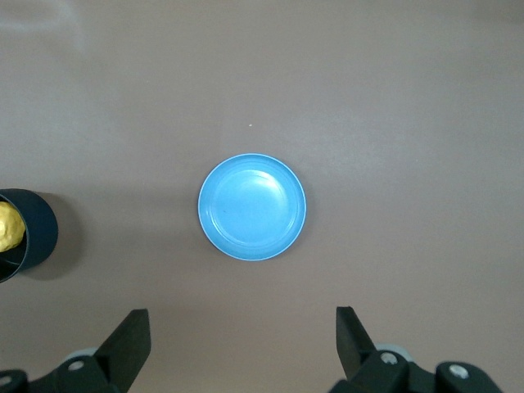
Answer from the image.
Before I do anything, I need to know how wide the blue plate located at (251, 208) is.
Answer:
My estimate is 19.9cm.
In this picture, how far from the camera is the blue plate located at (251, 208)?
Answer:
59.3cm.
